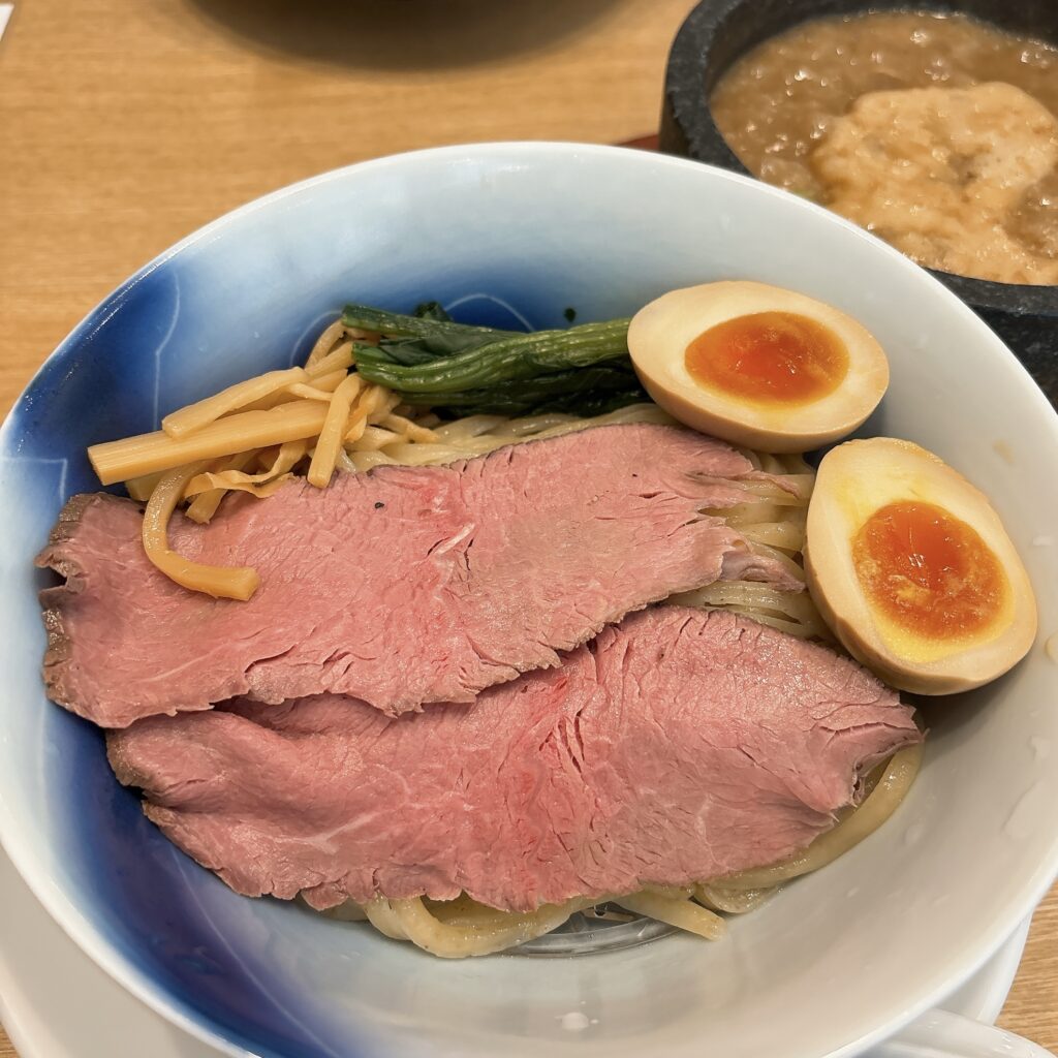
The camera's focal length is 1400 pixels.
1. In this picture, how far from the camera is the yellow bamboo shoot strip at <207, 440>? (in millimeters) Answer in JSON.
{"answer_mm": 285}
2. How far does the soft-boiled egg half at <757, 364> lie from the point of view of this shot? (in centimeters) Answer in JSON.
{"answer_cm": 29.2}
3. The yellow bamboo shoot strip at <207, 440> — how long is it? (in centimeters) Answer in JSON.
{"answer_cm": 4.9}
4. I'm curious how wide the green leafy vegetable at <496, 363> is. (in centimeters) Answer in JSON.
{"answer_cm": 1.8}
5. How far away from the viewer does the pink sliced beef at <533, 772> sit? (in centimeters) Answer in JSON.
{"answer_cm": 27.1}
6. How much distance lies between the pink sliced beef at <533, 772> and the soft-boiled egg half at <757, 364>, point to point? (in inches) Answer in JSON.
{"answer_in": 3.8}
